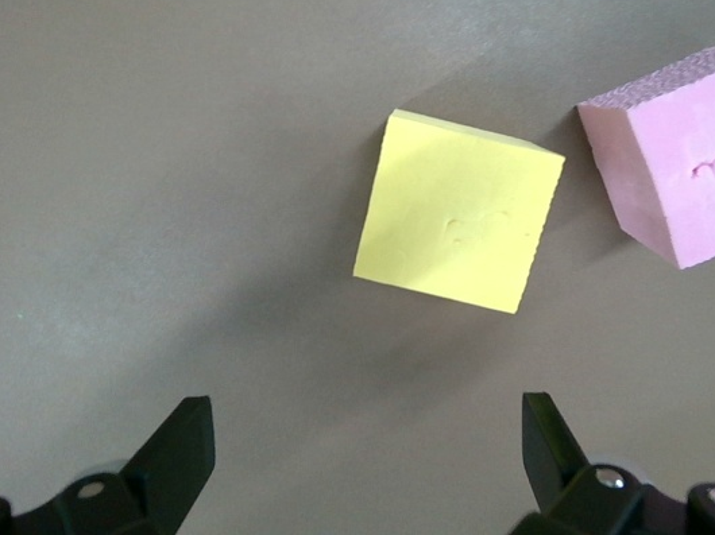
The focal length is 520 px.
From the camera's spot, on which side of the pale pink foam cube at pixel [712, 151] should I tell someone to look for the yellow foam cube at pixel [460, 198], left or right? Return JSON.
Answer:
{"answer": "left"}
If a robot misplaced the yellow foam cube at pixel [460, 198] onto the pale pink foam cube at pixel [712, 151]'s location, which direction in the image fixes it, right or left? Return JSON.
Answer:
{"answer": "left"}
